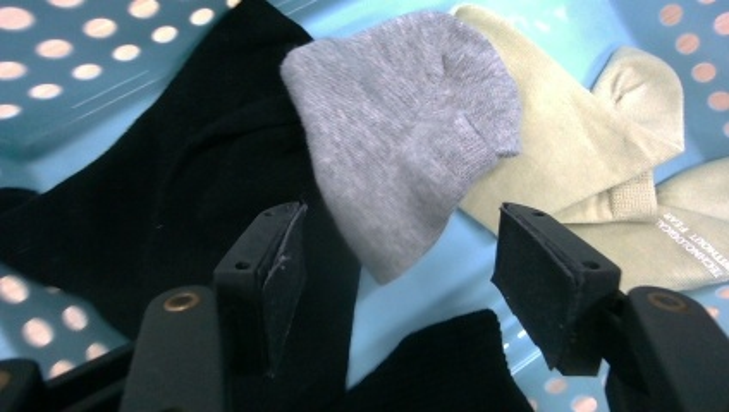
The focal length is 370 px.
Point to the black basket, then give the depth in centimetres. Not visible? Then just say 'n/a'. n/a
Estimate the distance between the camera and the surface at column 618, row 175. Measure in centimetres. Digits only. 16.0
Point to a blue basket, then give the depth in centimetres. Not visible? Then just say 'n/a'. column 69, row 76, 12.8 centimetres
